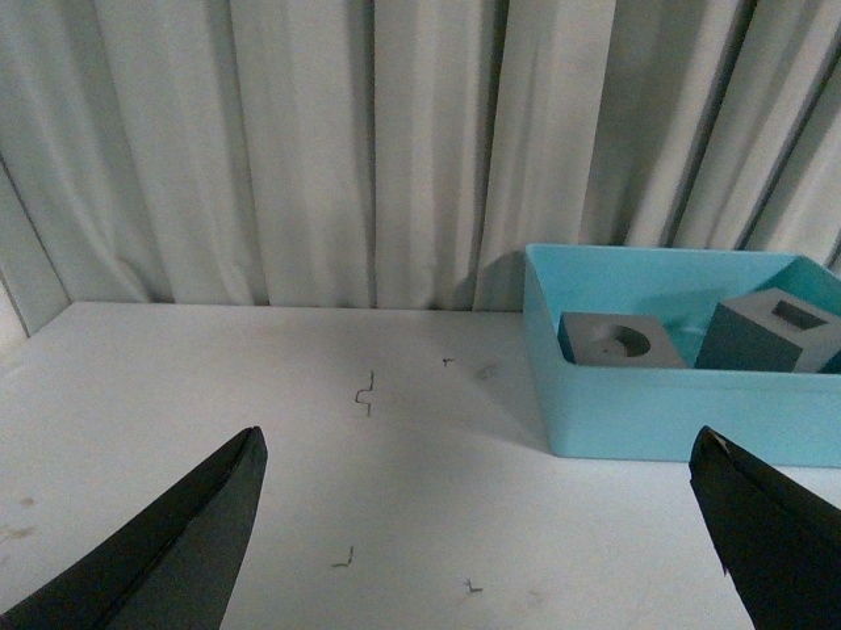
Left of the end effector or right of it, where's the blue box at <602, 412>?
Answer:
right
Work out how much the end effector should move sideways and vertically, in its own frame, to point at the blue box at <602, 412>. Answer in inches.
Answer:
right by 5.4 in; down by 7.9 in
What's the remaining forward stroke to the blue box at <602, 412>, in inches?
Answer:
9.7 in
